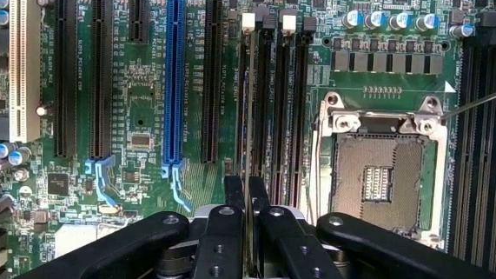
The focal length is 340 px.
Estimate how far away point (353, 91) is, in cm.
19.2
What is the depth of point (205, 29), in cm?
18.5
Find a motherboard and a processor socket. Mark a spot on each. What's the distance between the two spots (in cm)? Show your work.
Motherboard: pixel (149, 95), depth ≈ 19.4 cm
Processor socket: pixel (380, 176), depth ≈ 19.3 cm
Difference in the image plane ≈ 13.9 cm
Depth difference = 19.4 - 19.3 = 0.1 cm
Straight-line distance = √(difference in the image plane² + depth difference²) = √(13.9² + 0.1²) = 13.9 cm
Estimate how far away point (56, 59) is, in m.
0.185
